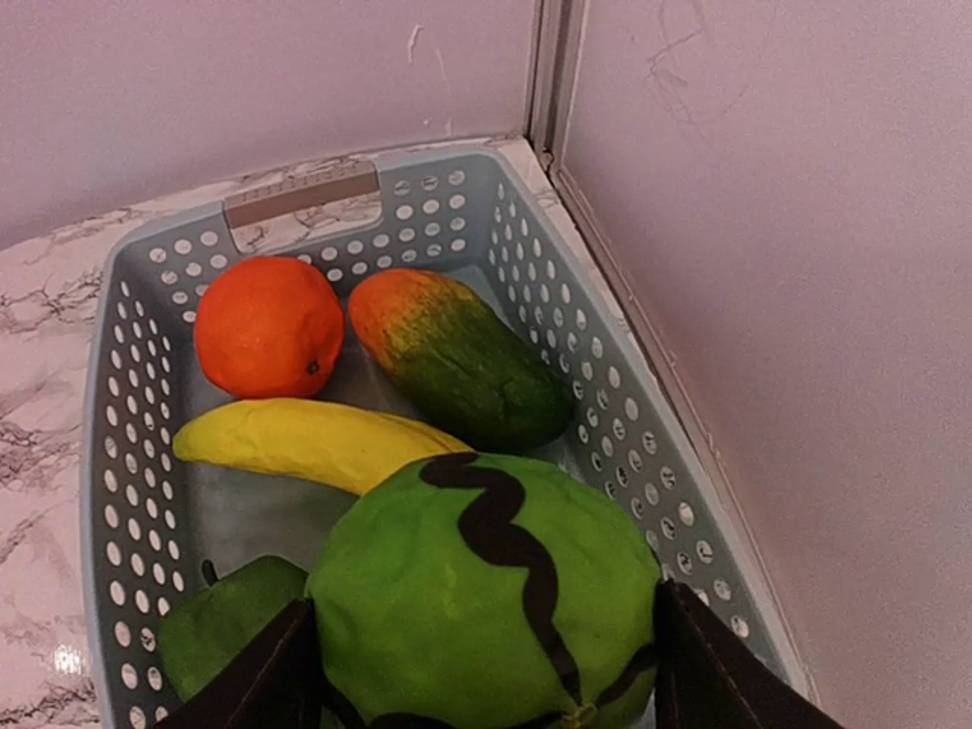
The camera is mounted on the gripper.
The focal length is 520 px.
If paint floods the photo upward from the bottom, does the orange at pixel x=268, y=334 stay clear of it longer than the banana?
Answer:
yes
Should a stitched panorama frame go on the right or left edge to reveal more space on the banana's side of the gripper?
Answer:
left
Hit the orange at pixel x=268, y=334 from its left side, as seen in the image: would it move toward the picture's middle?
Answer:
yes
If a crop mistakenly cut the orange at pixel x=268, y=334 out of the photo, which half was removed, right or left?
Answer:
left
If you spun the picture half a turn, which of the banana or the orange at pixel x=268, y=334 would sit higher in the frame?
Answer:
the banana
